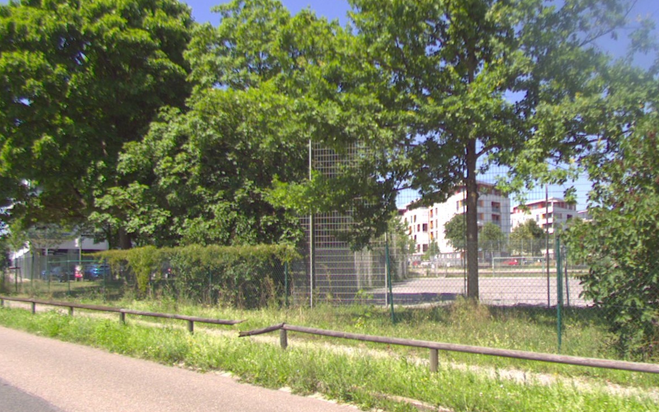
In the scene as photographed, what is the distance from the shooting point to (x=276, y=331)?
36.3 feet

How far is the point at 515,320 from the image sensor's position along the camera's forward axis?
12180 mm

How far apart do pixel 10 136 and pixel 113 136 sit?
4104 mm

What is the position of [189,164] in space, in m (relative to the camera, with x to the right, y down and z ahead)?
(-4.95, -1.42, 20.49)

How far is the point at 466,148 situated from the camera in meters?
13.7

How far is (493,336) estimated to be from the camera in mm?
9934

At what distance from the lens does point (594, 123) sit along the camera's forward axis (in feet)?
41.4

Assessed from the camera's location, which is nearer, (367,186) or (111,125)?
(367,186)

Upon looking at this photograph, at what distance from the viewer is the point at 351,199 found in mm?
13957

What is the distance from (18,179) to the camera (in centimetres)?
2233

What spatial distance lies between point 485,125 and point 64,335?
1025cm

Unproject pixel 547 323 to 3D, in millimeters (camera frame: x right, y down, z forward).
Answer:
(4774, 2490, 11743)

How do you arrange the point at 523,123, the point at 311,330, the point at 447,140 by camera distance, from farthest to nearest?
the point at 447,140, the point at 523,123, the point at 311,330

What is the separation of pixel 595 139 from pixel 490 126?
246cm

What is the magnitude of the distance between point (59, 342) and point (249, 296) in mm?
8278

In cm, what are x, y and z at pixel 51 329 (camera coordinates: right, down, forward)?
(-563, 247, 1170)

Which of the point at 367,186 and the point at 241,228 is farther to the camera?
the point at 241,228

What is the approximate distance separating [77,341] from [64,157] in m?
13.0

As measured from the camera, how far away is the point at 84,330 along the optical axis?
427 inches

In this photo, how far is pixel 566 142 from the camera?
11521mm

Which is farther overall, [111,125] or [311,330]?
[111,125]

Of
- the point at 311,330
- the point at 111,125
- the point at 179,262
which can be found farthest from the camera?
the point at 111,125

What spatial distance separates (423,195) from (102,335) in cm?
1049
